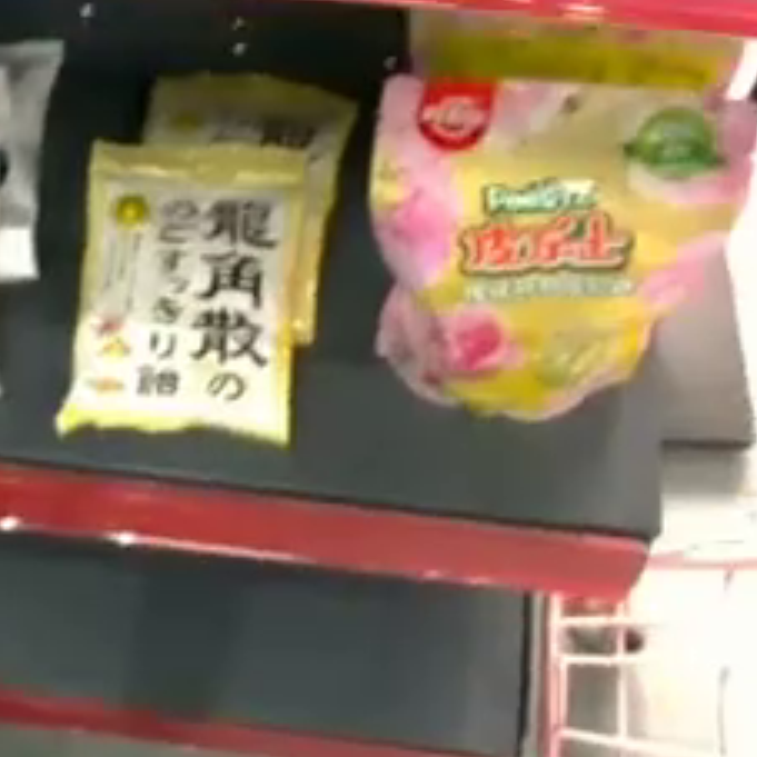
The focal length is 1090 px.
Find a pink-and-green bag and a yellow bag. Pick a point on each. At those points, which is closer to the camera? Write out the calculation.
Pink-and-green bag: at (581, 238), depth ≈ 53.9 cm
Yellow bag: at (195, 268), depth ≈ 66.6 cm
Depths: 53.9 < 66.6
Closer to the camera: pink-and-green bag
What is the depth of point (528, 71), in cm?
55.5
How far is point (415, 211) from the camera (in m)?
0.538
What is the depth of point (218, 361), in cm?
65.2
